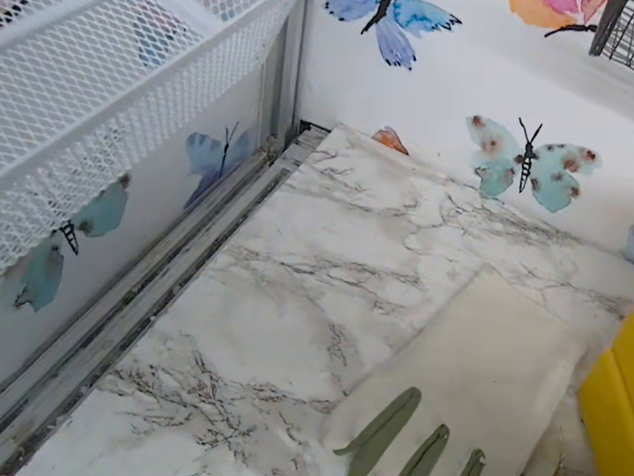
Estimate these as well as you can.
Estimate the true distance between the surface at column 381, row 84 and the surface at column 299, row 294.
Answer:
250 millimeters.
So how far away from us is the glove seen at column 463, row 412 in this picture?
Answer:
487 millimeters.
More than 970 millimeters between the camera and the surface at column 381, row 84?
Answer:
Nope.
